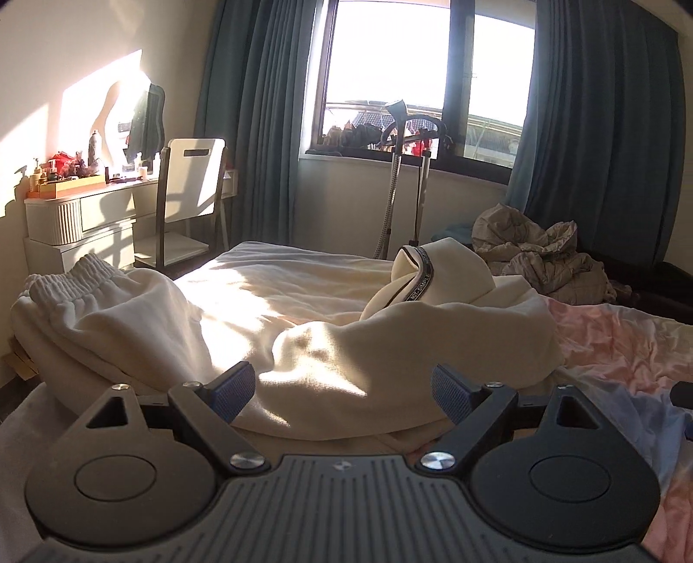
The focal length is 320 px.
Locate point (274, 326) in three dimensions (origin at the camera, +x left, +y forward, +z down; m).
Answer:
(0.090, 0.426, 0.049)

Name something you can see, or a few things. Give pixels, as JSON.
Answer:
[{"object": "cream sweatpants", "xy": [182, 334]}]

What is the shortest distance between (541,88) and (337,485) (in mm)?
1880

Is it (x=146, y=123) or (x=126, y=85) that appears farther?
(x=146, y=123)

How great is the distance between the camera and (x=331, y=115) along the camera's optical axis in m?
1.833

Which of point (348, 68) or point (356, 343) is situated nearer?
point (356, 343)

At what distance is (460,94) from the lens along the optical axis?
4.991 ft

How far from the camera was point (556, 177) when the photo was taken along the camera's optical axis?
1.360 meters

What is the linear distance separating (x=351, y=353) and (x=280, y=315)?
193mm

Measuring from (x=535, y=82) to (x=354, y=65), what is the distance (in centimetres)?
108.2

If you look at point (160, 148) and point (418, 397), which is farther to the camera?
point (160, 148)

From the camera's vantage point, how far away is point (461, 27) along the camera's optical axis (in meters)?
1.339

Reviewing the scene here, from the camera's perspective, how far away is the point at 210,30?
146.4 cm

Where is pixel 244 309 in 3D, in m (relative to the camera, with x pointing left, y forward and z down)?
(0.140, 0.454, 0.028)

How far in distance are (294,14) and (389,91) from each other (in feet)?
2.479

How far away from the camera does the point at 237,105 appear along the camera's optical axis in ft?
5.494

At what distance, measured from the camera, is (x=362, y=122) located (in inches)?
70.95

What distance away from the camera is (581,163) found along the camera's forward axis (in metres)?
1.295
